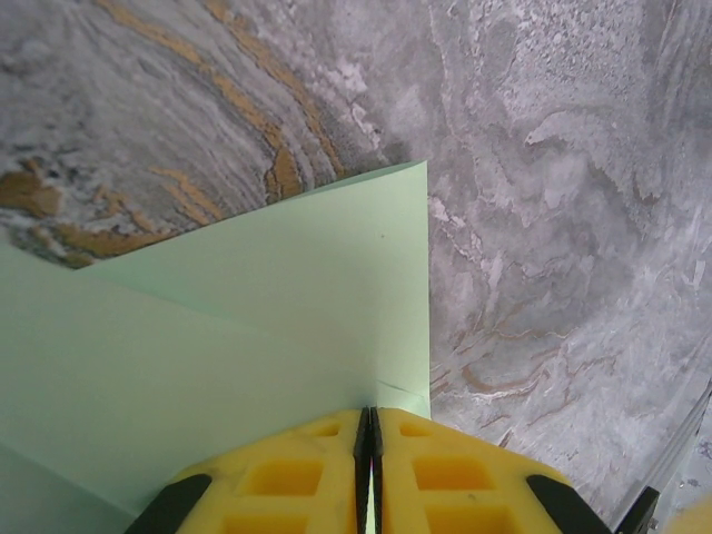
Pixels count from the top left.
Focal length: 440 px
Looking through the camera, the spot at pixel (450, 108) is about 8.5 centimetres away.
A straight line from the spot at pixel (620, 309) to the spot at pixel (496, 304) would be 11.0 centimetres long.
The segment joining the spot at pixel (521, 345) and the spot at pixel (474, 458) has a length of 7.5 centimetres.
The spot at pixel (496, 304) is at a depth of 11.8 centimetres.
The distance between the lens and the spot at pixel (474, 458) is 6.8 centimetres.
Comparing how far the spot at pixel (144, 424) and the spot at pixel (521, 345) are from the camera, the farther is the spot at pixel (521, 345).
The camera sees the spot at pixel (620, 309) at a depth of 19.4 centimetres.
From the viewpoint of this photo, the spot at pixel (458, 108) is 8.6 centimetres away.
